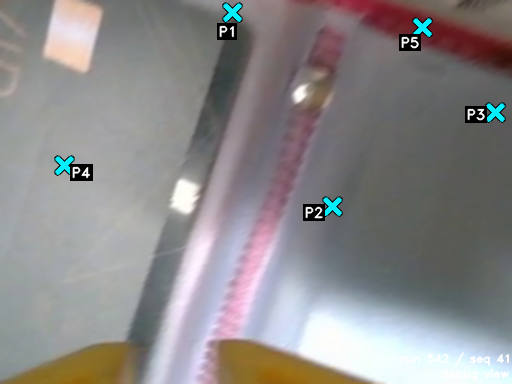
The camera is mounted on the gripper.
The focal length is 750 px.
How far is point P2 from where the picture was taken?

114mm

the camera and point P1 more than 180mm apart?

nope

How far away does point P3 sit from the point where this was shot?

106mm

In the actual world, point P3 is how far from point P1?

39mm

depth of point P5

107mm

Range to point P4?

124mm

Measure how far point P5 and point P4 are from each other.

61mm

